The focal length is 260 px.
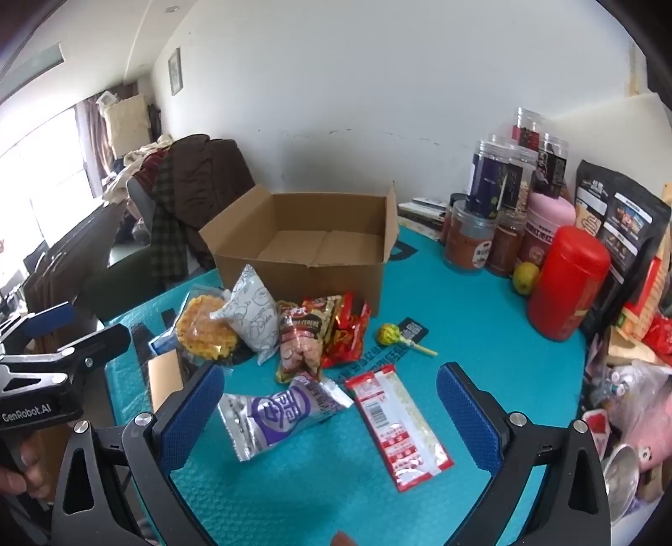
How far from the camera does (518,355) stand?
0.876 ft

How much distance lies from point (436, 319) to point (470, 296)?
8.4 centimetres

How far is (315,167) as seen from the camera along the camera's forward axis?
2.682 ft

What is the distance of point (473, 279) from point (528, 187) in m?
0.185

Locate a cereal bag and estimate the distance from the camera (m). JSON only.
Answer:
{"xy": [305, 340], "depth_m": 0.245}

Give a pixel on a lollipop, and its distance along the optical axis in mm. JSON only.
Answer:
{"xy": [391, 334], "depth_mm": 292}

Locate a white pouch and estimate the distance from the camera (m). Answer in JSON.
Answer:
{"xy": [252, 315], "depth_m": 0.274}

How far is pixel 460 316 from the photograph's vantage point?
0.331 metres

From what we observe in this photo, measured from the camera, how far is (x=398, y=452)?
0.195 meters

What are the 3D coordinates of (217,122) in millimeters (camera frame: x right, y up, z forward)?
(-622, 894, 1106)

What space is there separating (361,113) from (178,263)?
0.722 m

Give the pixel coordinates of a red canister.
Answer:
(567,282)

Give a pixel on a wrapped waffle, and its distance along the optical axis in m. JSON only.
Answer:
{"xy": [205, 332], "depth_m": 0.277}

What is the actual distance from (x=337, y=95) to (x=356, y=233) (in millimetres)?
454

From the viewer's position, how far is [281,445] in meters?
0.213

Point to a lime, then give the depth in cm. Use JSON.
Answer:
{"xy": [525, 277], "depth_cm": 33.3}

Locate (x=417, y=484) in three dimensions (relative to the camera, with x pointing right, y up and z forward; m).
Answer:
(0.077, -0.176, 0.172)

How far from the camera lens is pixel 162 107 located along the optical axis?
5.401 ft

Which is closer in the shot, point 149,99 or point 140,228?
point 140,228

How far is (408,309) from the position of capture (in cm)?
34.9

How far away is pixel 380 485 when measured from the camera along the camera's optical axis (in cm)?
17.7

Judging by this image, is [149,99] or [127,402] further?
[149,99]

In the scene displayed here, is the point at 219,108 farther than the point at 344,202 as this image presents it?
Yes
